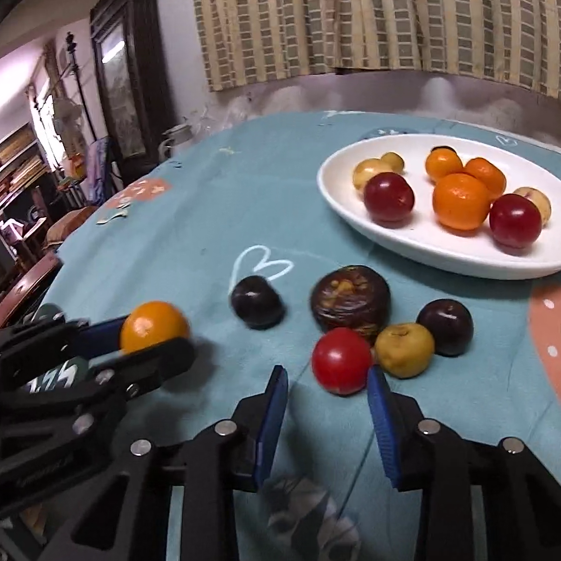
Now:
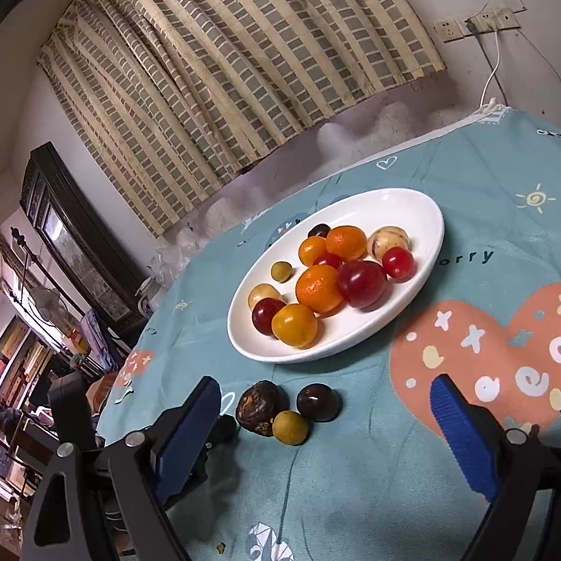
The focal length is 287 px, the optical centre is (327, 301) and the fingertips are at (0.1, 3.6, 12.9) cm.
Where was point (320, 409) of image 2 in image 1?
[452, 338]
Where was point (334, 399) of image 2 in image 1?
[469, 331]
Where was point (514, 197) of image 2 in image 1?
out of view
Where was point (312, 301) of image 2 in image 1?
[455, 207]
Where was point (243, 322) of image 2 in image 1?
[340, 186]
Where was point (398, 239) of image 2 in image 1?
[547, 209]
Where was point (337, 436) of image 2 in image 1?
[465, 380]
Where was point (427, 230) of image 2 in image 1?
out of view
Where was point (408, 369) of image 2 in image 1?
[548, 334]
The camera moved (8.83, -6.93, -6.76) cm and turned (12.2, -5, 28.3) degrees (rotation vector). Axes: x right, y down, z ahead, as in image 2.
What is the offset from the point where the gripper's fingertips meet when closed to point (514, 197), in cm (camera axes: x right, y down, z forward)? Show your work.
Match in image 1: out of view, so can't triangulate
Depth ≈ 23.2 cm
Right of the camera ≈ 19.0 cm
Down from the camera ≈ -10.6 cm
Offset = (right, down, depth) - fingertips = (19.0, -10.6, 23.2) - (0.1, 3.6, 12.9) = (18.9, -14.2, 10.3) cm
Between the fingers? no
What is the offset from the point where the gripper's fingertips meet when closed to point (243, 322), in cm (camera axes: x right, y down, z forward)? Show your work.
Match in image 1: (340, 186)
Lens distortion: small
Without the rotation = (340, 186) rotated by (-12.2, 5, -28.3) degrees = (324, 251)
Shift in x = 324 - 243 = 81 px
Pixels from centre = 324 - 327 = -3 px
Depth = (focal length * move right - pixels from centre * move ahead) / shift = (287 * 8.83 - (-3) * (-6.76)) / 81 = (2534.21 - 20.28) / 81 = 2513.93 / 81 = 31.0 cm
Right of the camera ≈ -9.4 cm
Down from the camera ≈ 2.4 cm
Offset = (right, down, depth) - fingertips = (-9.4, 2.4, 31.0) - (0.1, 3.6, 12.9) = (-9.5, -1.2, 18.1) cm
Between the fingers? no
